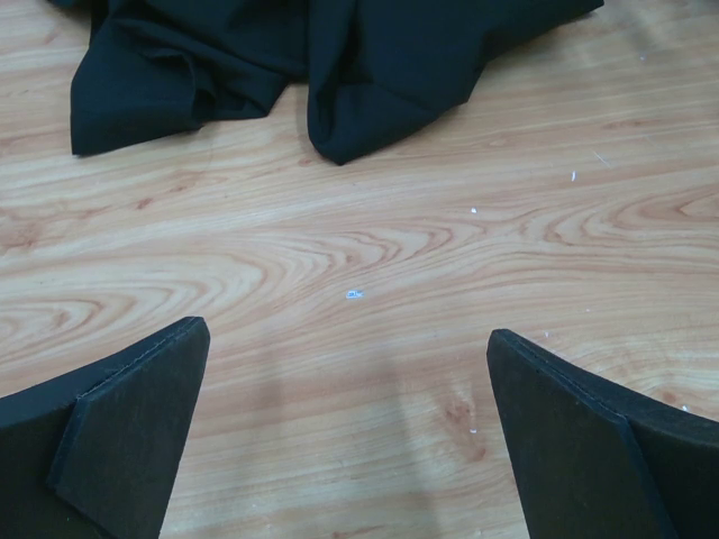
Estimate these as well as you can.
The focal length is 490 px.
What's the front-to-back distance from the spot at (554, 346) to the spot at (56, 200), relative to the camera? Answer: 55 mm
From this vantage point, how far off is the spot at (55, 176)? Answer: 291 mm
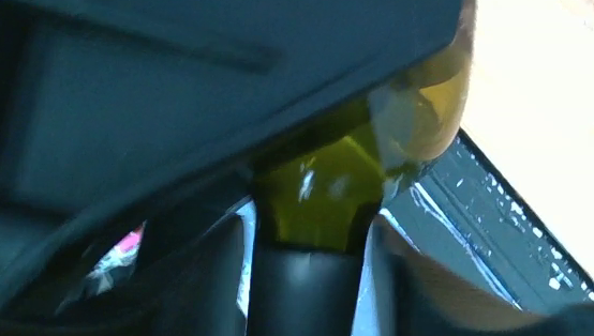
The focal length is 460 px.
What's the front-to-back distance from the spot at (307, 124) to the spot at (478, 36), relative to the camera? Answer: 245 mm
From this vantage point, how far off is the spot at (121, 290)? Answer: 85 mm
